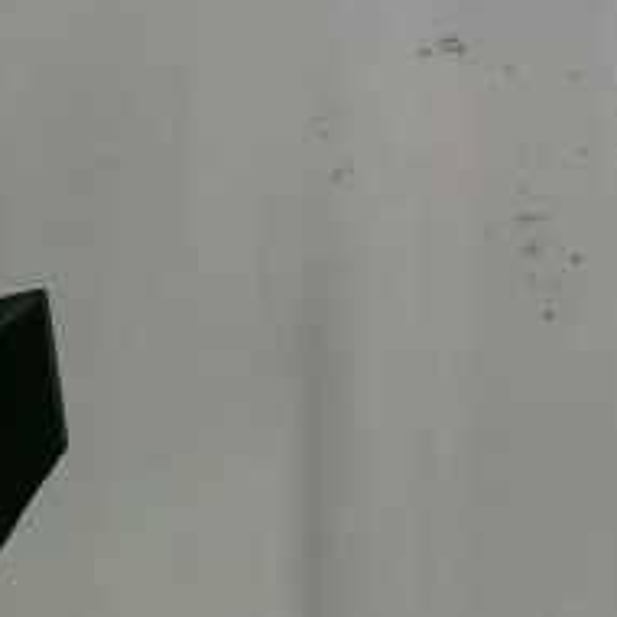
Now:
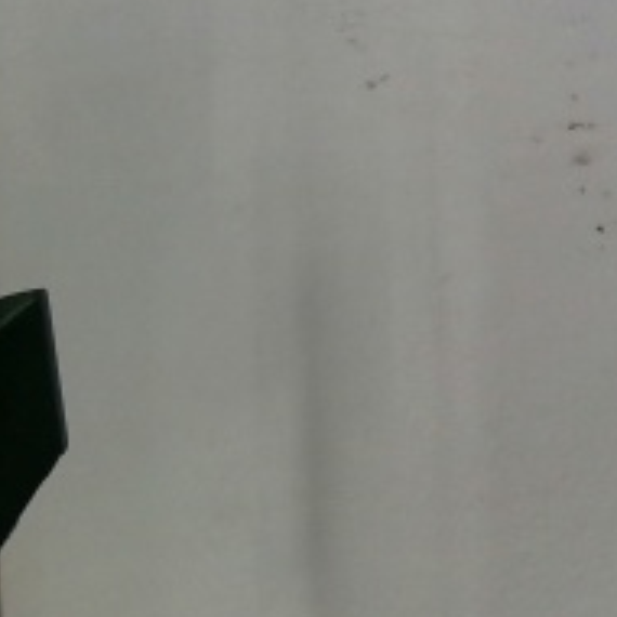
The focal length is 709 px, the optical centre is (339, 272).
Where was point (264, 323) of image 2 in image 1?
[231, 396]
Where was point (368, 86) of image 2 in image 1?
[336, 175]
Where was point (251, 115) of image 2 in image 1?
[226, 199]
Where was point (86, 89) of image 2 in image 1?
[71, 170]
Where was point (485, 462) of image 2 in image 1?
[435, 534]
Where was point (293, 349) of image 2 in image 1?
[257, 421]
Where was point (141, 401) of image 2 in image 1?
[110, 468]
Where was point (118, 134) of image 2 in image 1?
[100, 214]
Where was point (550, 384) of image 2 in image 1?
[498, 461]
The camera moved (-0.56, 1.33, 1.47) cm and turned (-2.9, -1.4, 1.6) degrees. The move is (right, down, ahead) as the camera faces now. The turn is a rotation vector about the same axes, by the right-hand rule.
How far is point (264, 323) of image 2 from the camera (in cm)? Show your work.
Match in image 1: (231, 396)
Lens distortion: small
Without the rotation = (231, 396) rotated by (2.9, 1.4, -1.6) degrees = (252, 362)
Disparity in y = 362 - 323 = 39 px
Pixels from centre = 362 - 272 = 90 px
Depth = (focal length · move down - pixels from centre · move ahead) / disparity = (709 · 1.33 - 90 · 1.47) / 39 = (942.97 - 132.3) / 39 = 810.67 / 39 = 20.8 cm
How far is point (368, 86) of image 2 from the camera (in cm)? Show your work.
Match in image 1: (336, 175)
Lens distortion: small
Without the rotation = (336, 175) rotated by (2.9, 1.4, -1.6) degrees = (350, 138)
Disparity in y = 138 - 86 = 52 px
Pixels from centre = 138 - 272 = -134 px
Depth = (focal length · move down - pixels from centre · move ahead) / disparity = (709 · 1.33 - (-134) · 1.47) / 52 = (942.97 - (-196.98)) / 52 = 1139.95 / 52 = 21.9 cm
